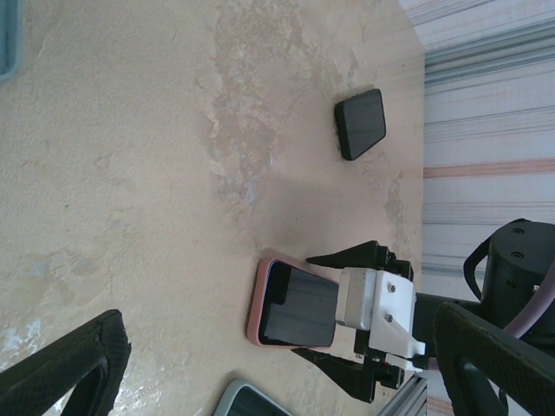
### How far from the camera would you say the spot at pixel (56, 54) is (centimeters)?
16.7 cm

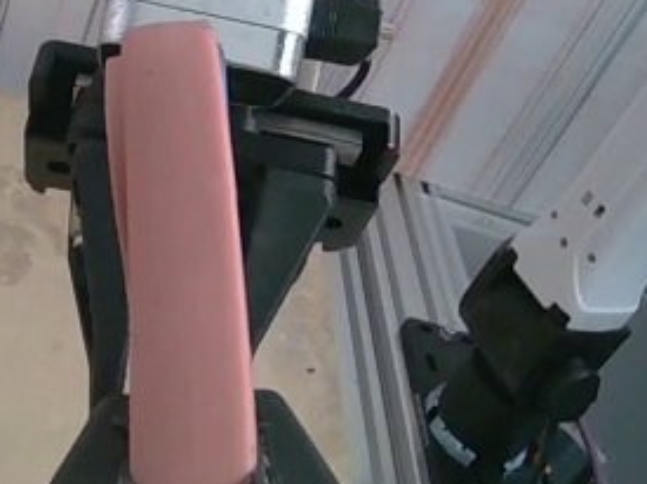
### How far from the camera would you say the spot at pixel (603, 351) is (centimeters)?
58.2 cm

